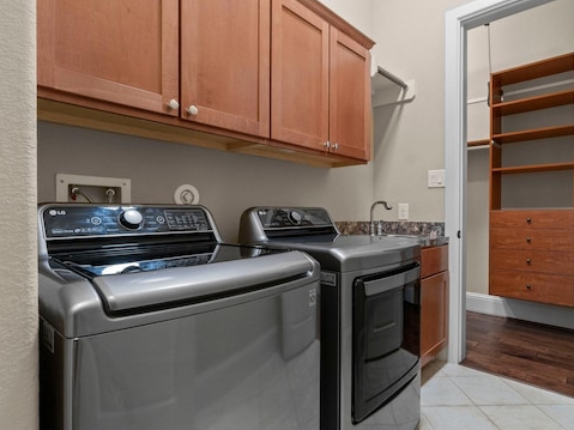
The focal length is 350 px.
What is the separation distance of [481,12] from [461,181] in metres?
1.10

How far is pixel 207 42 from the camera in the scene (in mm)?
1297

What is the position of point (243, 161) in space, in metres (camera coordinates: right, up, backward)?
(-0.23, 0.29, -1.87)

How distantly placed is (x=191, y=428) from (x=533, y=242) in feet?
10.2

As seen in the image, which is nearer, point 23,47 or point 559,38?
point 23,47

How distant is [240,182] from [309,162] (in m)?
0.53

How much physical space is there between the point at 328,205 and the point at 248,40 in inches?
49.9

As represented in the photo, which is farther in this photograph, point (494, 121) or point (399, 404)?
point (494, 121)

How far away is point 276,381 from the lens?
2.98 ft

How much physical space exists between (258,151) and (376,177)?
130 cm

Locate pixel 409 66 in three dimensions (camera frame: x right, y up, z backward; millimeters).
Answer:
(924, 1118, -2566)

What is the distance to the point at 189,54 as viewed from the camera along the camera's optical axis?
1238mm

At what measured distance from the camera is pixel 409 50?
8.43 feet

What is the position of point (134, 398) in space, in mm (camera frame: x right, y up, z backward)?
(-278, -337, -655)

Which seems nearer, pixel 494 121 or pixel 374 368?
pixel 374 368

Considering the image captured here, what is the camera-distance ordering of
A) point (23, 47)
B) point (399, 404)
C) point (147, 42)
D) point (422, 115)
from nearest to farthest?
1. point (23, 47)
2. point (147, 42)
3. point (399, 404)
4. point (422, 115)

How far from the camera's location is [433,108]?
2433 millimetres

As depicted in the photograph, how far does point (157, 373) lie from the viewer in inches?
26.7

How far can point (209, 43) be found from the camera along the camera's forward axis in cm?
130

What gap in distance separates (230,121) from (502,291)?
2.91 meters

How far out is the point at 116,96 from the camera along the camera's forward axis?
1.08 metres

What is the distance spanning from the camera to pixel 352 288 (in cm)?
118

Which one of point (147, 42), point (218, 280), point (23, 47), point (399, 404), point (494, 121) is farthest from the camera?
point (494, 121)
